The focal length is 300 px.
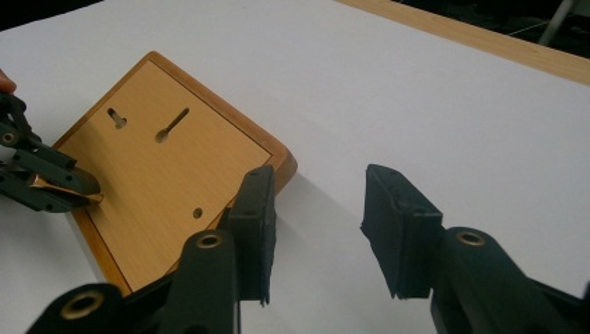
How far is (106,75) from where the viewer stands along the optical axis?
1.101ft

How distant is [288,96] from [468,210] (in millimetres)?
181

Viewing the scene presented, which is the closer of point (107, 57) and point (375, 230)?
point (375, 230)

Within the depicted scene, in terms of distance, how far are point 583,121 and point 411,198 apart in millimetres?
271

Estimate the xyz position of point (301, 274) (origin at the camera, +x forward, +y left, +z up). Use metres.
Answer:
(0.180, -0.004, -0.065)

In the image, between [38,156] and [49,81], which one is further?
[49,81]

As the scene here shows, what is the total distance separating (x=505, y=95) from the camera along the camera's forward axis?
27.5cm

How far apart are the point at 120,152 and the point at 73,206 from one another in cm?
5.0

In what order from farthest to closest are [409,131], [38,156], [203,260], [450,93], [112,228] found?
[450,93], [409,131], [112,228], [38,156], [203,260]

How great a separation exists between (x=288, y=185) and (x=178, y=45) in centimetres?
26.1

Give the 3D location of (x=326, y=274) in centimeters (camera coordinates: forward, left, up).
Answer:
(18.0, -1.9, -6.4)

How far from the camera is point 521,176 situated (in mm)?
217

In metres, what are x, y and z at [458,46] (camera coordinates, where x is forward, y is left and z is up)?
(0.333, -0.182, 0.133)

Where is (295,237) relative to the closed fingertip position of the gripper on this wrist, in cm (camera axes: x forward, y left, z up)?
(8.4, 0.8, -3.9)

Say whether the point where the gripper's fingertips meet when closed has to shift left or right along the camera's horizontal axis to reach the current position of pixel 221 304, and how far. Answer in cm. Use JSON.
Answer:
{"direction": "left", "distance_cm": 2.1}

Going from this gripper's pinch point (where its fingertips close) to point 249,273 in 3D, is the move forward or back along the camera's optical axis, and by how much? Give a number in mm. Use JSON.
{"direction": "back", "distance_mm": 37}

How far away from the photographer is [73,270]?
19.0 cm

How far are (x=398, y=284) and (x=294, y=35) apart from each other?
0.354m

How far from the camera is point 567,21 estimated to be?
136.9 centimetres

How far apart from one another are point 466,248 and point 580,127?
10.57 inches

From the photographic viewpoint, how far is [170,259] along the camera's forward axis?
0.168 m

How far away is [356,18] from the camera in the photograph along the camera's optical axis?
394 millimetres

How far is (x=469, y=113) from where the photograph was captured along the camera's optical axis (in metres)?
0.262

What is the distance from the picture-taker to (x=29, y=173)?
0.542ft

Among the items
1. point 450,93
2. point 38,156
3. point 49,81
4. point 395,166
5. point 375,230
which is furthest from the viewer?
point 49,81

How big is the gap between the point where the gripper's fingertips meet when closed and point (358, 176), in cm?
12.0

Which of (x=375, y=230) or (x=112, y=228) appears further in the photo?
(x=112, y=228)
